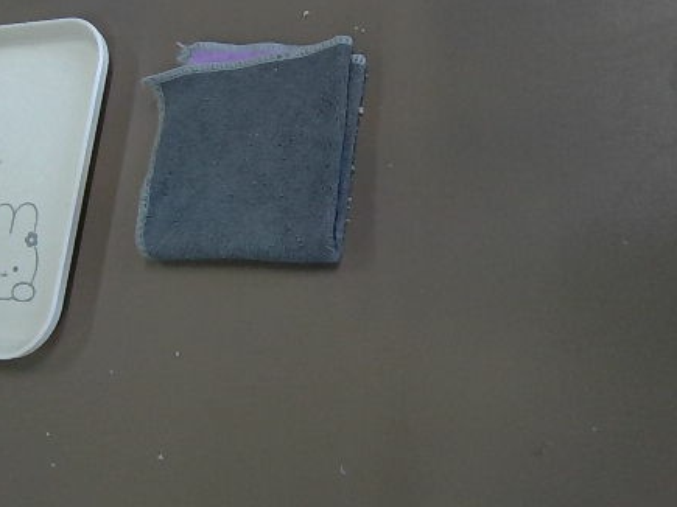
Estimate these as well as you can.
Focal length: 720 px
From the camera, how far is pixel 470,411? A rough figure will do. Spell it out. Thirty-four centimetres.
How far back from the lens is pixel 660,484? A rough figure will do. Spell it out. Thirty centimetres.
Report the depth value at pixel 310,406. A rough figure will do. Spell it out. Thirty-seven centimetres.
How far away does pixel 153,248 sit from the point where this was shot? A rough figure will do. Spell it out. Forty-one centimetres.
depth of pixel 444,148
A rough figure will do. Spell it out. Thirty-seven centimetres.
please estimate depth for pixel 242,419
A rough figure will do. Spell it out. Thirty-eight centimetres.
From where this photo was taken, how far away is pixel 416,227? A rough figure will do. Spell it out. Thirty-six centimetres.
